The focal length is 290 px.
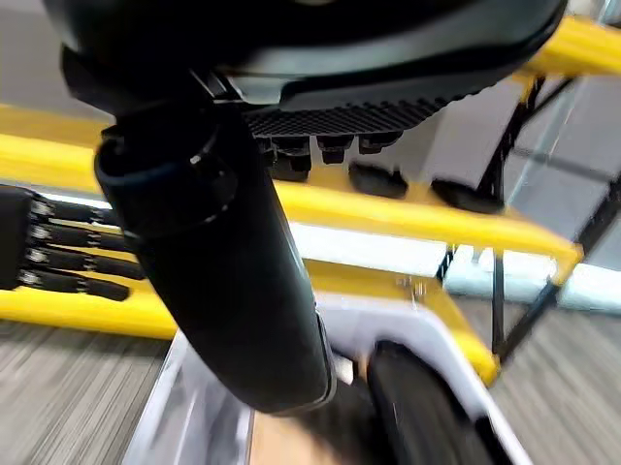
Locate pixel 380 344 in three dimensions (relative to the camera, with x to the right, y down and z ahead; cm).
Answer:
(11.9, 17.3, 48.0)

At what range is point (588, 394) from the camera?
1.00m

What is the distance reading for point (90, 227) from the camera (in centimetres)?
28.5

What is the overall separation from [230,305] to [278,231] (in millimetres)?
20

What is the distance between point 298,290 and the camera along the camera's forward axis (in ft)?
0.24

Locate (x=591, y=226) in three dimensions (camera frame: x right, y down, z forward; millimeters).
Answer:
(627, -28, 643)

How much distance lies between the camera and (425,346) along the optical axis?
19.02 inches

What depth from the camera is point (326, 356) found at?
100mm

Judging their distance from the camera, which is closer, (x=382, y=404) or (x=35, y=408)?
(x=382, y=404)

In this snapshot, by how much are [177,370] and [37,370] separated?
792 mm

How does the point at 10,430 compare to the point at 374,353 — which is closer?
the point at 374,353

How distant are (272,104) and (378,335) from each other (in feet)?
1.67

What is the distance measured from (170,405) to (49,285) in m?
0.17

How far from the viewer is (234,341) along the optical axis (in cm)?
7.3

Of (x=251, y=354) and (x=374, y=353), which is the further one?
(x=374, y=353)

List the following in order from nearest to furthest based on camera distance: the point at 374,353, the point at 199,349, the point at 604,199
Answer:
the point at 199,349, the point at 374,353, the point at 604,199

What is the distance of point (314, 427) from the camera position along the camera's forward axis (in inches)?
14.94

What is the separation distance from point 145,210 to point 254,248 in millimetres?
21

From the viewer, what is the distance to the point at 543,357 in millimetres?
1140

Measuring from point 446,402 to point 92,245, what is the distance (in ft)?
1.53

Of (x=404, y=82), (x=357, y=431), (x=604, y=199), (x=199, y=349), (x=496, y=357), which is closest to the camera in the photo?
(x=404, y=82)

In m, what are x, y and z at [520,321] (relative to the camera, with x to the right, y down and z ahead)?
(0.537, 0.208, 0.738)

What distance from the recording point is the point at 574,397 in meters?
0.98
